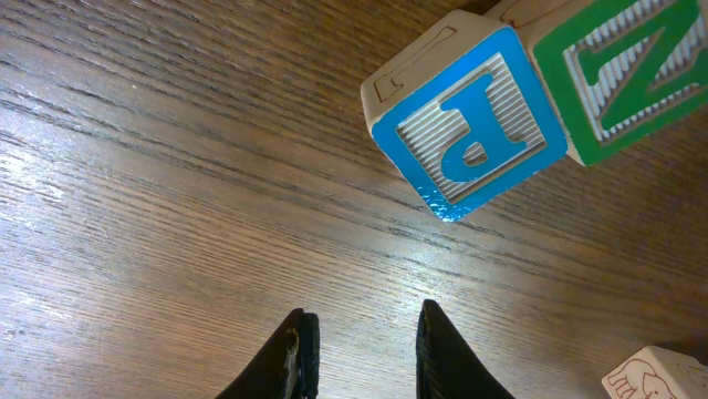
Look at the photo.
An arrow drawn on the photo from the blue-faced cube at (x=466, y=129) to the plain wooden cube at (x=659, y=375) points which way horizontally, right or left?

right

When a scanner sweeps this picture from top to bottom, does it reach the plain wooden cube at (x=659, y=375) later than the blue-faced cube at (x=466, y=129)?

yes

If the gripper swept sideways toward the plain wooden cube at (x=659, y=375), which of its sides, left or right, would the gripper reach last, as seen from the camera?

right

